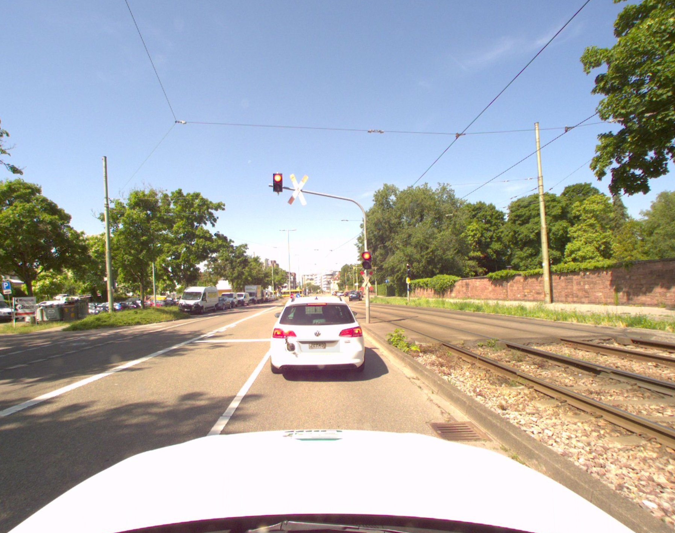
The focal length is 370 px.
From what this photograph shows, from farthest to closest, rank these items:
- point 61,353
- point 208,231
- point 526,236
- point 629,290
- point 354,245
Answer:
point 526,236
point 354,245
point 208,231
point 629,290
point 61,353

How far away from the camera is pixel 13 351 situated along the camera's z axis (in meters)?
11.4

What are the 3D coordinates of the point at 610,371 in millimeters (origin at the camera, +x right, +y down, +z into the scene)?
(4410, 1701, 6248)

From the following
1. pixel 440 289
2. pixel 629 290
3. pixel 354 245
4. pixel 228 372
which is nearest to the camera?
pixel 228 372

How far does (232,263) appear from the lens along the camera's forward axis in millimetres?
56087

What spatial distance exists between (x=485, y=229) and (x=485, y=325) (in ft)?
245

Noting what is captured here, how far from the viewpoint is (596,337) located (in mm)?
10172

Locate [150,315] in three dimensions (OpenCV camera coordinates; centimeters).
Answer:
(-1314, 335, 2434)

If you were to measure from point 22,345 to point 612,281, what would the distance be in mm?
26451

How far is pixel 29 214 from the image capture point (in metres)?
21.6

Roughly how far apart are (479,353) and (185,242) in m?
33.2

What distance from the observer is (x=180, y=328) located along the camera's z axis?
17.0 metres

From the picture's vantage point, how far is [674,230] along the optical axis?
217 feet

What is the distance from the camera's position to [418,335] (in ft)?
36.2

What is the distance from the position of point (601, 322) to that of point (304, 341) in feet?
33.9

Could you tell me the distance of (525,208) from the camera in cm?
8296

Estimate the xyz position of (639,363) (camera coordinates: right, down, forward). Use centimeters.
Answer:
(567, 183, 731)

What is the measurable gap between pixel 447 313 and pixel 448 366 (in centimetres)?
1343

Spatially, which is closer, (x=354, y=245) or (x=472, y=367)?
(x=472, y=367)

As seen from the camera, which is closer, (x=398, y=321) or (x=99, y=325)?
(x=398, y=321)

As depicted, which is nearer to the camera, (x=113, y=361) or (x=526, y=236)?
(x=113, y=361)

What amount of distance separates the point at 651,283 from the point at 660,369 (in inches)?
507

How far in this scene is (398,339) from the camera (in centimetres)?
950
